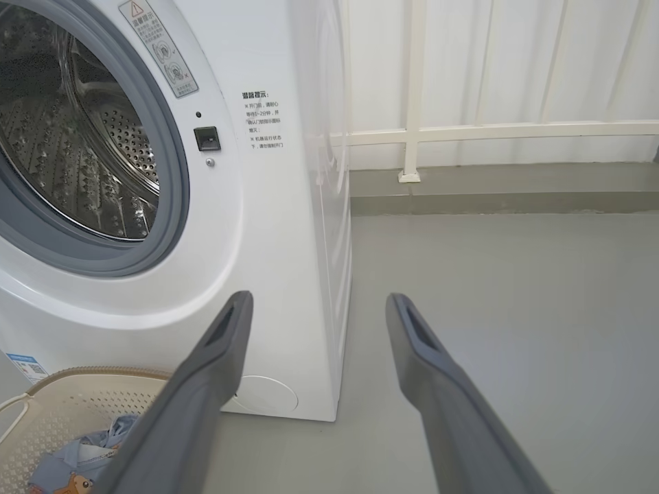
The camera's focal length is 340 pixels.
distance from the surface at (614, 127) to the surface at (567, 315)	64.5 centimeters
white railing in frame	yes
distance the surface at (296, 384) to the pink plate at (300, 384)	not found
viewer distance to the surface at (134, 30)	25.0 centimeters
